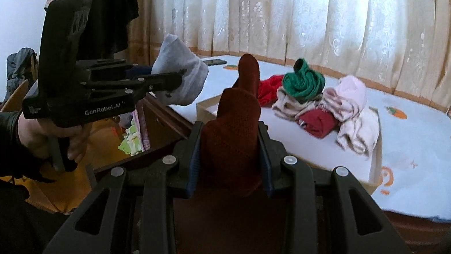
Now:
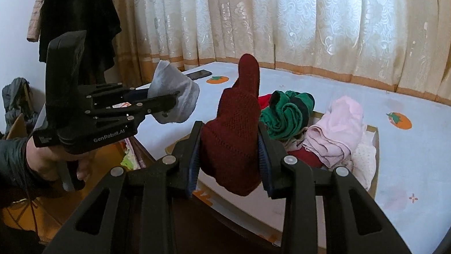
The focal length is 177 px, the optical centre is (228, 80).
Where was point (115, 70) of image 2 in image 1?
[125, 54]
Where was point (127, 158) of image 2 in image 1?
[126, 142]
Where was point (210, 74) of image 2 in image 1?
[224, 62]
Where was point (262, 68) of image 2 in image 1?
[272, 64]
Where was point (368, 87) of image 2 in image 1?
[368, 87]
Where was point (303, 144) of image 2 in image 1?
[320, 103]
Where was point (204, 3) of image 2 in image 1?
out of view
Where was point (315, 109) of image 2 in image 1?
hidden
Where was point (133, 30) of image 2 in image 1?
[147, 19]
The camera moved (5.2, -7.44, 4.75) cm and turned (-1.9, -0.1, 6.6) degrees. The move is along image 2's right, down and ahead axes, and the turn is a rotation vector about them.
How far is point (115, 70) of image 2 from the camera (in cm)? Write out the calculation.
Match in image 1: (125, 54)
Lens distortion: too large to triangulate
Depth ≈ 146.2 cm
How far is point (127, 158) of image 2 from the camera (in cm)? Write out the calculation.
Match in image 1: (126, 142)
Lens distortion: too large to triangulate
Depth ≈ 109.0 cm
